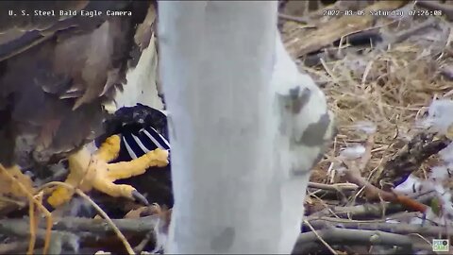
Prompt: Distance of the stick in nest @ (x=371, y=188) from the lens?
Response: 1.3 metres

